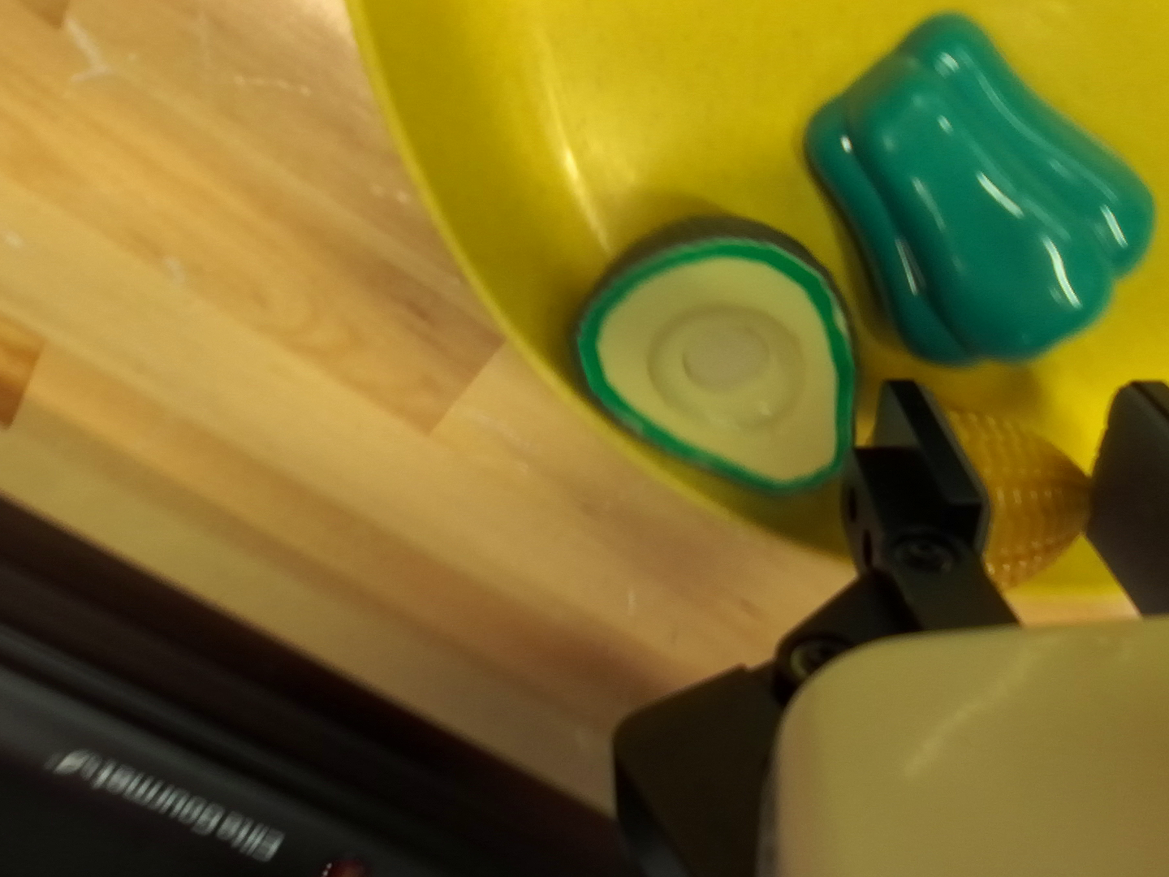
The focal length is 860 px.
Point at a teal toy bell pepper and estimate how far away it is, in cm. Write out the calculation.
Position in the image: (996, 208)
Endpoints: (864, 74), (1080, 330)
Span in pixels = √((1080 - 864)² + (330 - 74)²) = 335 px
Actual span ≈ 5.6 cm
Depth = focal length · actual span / span in pixels = 860 · 5.6 / 335 = 14.4 cm
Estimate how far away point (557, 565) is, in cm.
22.9
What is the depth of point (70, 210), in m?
0.175
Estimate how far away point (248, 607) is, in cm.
24.7
